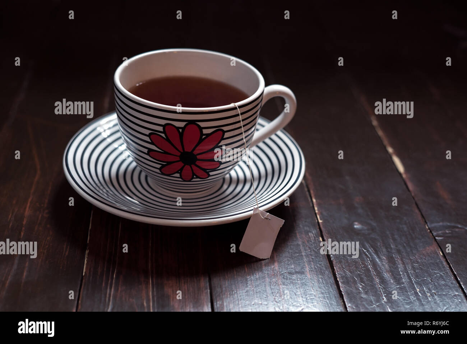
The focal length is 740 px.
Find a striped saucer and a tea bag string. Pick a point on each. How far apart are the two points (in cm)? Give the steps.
Striped saucer: at (162, 207), depth ≈ 45.1 cm
Tea bag string: at (249, 164), depth ≈ 44.3 cm
Difference across the image ≈ 5.9 cm
Depth difference = 45.1 − 44.3 = 0.8 cm
Total distance = √(difference across the image² + depth difference²) = √(5.9² + 0.8²) = 6.0 cm
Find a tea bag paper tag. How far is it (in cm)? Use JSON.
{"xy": [260, 234], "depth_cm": 43.4}
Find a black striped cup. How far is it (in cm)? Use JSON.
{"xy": [188, 129], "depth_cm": 42.7}
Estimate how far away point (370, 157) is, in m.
0.540
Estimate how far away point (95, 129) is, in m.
0.505
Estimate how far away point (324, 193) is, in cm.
49.7
